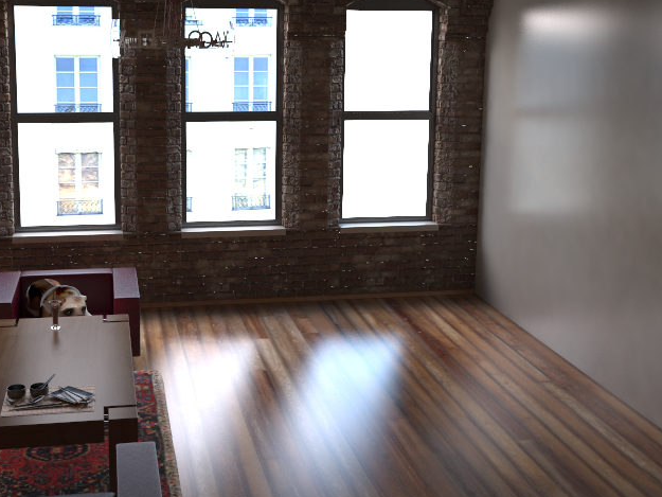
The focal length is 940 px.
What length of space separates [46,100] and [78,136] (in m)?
0.42

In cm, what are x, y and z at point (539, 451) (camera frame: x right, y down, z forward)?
(125, 122, 587)

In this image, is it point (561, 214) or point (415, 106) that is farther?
point (415, 106)

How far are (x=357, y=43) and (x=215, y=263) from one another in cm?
239

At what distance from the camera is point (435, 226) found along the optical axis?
8.92m

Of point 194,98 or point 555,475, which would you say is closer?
point 555,475

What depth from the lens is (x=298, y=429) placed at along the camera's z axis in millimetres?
6050

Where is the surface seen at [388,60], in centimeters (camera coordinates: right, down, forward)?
(53, -174, 864)

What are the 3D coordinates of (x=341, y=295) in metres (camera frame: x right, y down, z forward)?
(0.10, 0.43, 8.86)

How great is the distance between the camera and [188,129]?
8.33 m

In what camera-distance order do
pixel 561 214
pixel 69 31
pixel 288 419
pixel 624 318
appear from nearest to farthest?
pixel 288 419, pixel 624 318, pixel 561 214, pixel 69 31

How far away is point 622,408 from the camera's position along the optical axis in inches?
259

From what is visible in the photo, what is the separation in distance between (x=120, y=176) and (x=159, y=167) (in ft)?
1.27

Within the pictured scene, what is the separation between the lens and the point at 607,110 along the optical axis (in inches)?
262

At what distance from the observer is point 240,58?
831cm

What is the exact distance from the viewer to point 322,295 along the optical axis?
29.0 ft

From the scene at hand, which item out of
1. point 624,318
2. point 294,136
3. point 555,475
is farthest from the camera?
point 294,136

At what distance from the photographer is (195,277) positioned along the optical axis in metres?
8.49

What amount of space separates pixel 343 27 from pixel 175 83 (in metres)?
1.57

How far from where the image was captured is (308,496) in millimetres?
5231

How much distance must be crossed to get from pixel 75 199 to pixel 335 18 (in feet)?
9.23

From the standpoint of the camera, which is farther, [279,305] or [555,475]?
[279,305]

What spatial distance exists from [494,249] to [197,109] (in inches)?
117
